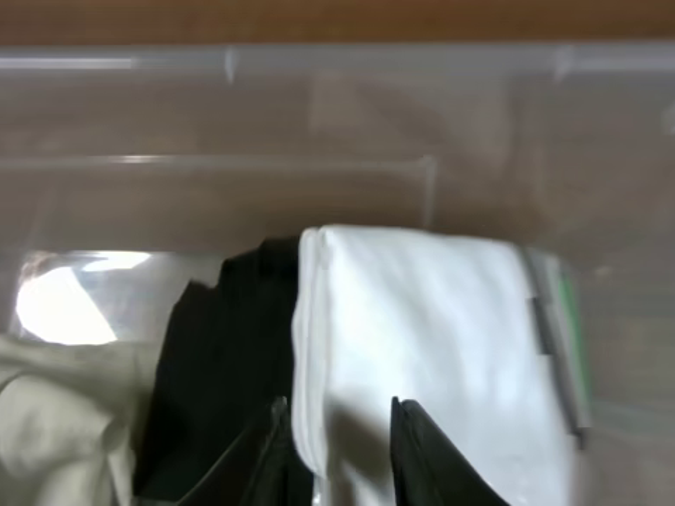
Which is at a greater distance from the camera, the black cloth located at <222, 367> or the spot at pixel <66, 406>? the black cloth located at <222, 367>
Which is at a greater distance from the camera, the white cloth located at <425, 338> or the spot at pixel <412, 432>? the white cloth located at <425, 338>
Which is at a greater distance from the camera, the spot at pixel <97, 146> or the spot at pixel <37, 367>? the spot at pixel <97, 146>
Which is at a greater distance from the camera, the spot at pixel <521, 31> or the spot at pixel <173, 406>? the spot at pixel <521, 31>
i need the depth for the spot at pixel <172, 139>
I need it in centimetres. approximately 25.6 centimetres
Straight-line distance, the black cloth located at <222, 367> to the white cloth located at <425, 338>, in centimetres? approximately 7.2 centimetres
